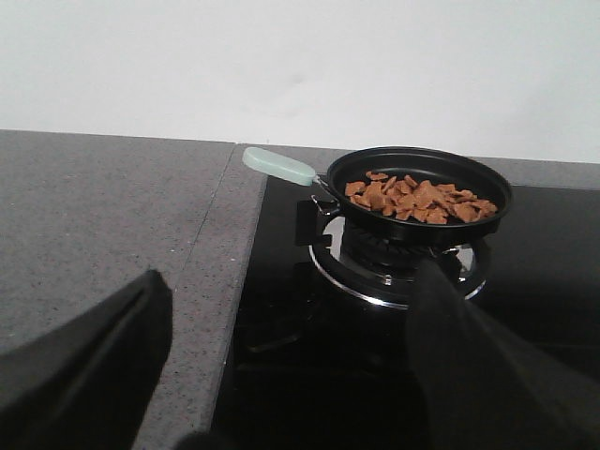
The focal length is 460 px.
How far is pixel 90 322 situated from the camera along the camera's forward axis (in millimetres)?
84

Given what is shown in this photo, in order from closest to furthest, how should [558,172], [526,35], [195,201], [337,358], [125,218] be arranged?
[337,358] < [125,218] < [195,201] < [526,35] < [558,172]

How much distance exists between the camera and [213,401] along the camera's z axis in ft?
1.045

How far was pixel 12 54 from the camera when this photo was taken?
2.165 ft

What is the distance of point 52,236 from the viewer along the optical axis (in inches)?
18.82

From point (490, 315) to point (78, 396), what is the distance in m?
0.392

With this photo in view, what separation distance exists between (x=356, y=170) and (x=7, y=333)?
1.116 ft

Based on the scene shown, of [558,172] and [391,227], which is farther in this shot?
[558,172]

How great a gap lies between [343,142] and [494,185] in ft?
1.004

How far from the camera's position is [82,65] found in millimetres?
665

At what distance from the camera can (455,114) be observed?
0.683m

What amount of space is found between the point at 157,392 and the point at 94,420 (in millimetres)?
270

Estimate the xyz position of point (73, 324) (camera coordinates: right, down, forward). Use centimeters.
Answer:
(-4.0, 2.1, 8.3)

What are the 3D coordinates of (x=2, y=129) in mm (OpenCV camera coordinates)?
(-462, -115, 718)

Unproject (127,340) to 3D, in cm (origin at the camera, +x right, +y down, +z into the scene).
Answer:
(-3.3, 2.6, 8.8)

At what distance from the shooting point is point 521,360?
0.078 meters

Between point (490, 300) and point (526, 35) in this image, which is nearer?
point (490, 300)

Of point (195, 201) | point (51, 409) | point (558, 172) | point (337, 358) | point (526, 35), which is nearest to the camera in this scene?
point (51, 409)

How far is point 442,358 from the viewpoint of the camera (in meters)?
0.098

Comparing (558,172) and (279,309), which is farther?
(558,172)

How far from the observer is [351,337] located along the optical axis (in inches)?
14.61

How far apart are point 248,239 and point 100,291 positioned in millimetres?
151

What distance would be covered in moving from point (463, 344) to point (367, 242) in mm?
342
